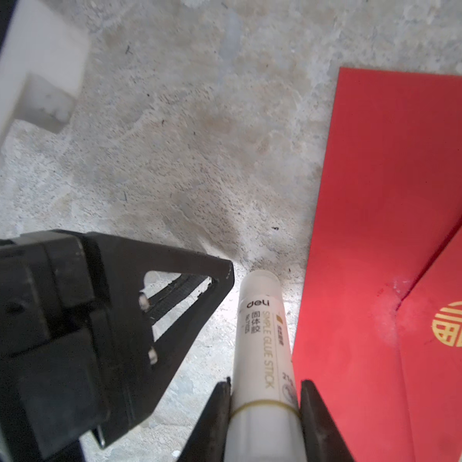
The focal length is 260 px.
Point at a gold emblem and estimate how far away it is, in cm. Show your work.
Location: (455, 334)
Opposite edges: (459, 301), (459, 346)
Span in the image = 346 - 301 = 45 px
True span ≈ 2.5 cm
Depth = focal length × true span / span in the image = 260 × 2.5 / 45 = 14.4 cm
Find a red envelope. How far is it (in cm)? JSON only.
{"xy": [452, 154], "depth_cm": 12.6}
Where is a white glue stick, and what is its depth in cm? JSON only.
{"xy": [265, 429], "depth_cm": 7.1}
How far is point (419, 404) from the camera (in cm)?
15.6
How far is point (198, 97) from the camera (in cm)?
14.8
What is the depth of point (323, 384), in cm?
16.7
